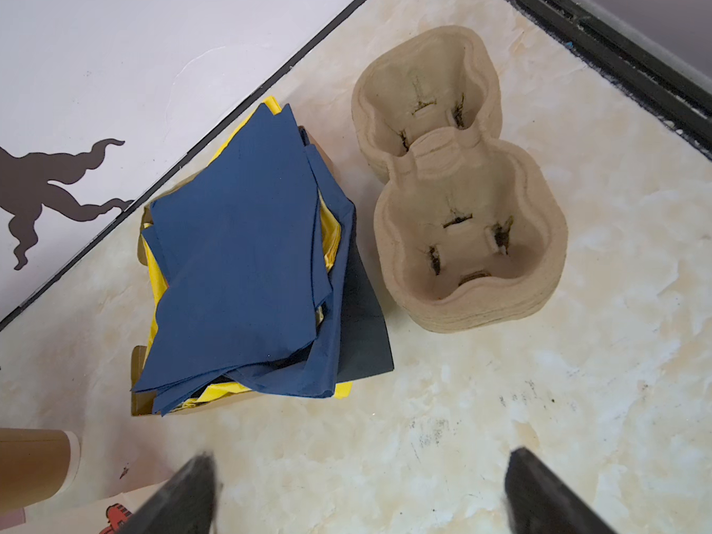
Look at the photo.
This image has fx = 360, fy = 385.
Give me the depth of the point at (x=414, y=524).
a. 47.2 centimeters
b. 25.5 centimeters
b. 25.5 centimeters

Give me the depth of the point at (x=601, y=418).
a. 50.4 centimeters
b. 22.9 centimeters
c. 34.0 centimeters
b. 22.9 centimeters

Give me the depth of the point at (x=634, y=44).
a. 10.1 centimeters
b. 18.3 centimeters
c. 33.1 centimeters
c. 33.1 centimeters

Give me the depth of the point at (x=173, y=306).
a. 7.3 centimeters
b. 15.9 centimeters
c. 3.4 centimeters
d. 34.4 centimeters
d. 34.4 centimeters

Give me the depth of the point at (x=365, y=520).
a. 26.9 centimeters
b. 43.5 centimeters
a. 26.9 centimeters

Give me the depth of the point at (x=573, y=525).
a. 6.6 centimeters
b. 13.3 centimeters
a. 6.6 centimeters

